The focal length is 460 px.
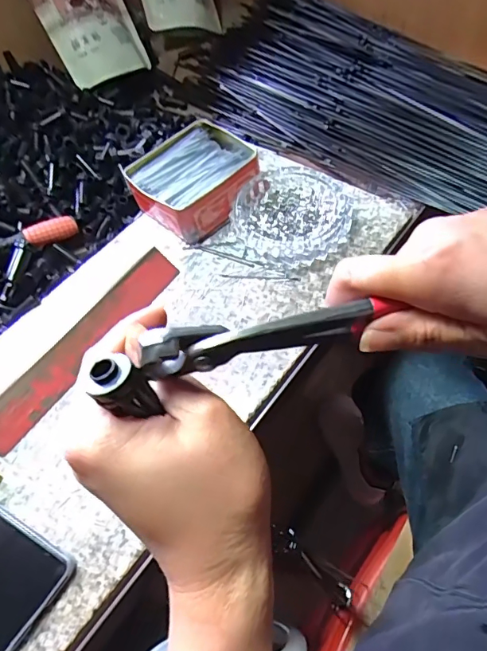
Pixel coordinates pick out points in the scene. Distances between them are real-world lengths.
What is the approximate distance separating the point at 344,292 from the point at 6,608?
0.334m

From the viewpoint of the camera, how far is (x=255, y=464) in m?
0.181

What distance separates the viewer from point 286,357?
424 millimetres

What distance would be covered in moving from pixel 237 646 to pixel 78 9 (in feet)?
2.515

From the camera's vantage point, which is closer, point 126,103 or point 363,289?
point 363,289

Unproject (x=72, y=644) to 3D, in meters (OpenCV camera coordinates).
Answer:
(-0.117, 0.224, 0.326)

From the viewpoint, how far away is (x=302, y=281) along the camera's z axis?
470mm

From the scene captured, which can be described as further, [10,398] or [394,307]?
[10,398]

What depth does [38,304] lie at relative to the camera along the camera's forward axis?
51.1cm

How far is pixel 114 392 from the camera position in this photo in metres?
0.168

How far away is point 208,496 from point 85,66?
69.5 cm

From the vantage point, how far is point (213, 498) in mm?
170

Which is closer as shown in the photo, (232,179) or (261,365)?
(261,365)

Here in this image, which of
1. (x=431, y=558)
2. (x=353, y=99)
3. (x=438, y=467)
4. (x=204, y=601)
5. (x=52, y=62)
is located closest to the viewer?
(x=204, y=601)

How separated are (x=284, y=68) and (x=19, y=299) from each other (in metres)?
0.482

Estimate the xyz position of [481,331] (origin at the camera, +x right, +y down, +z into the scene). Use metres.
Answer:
(0.096, 0.003, 0.172)

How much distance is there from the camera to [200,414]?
0.180m

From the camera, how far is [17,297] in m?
0.513

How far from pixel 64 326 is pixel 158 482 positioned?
14.75 inches

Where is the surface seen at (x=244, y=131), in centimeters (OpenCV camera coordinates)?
(0.8, -26.0, 64.9)

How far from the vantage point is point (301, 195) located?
52.3 cm

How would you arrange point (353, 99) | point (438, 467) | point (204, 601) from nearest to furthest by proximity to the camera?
point (204, 601) → point (438, 467) → point (353, 99)

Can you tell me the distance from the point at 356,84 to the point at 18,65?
477 mm
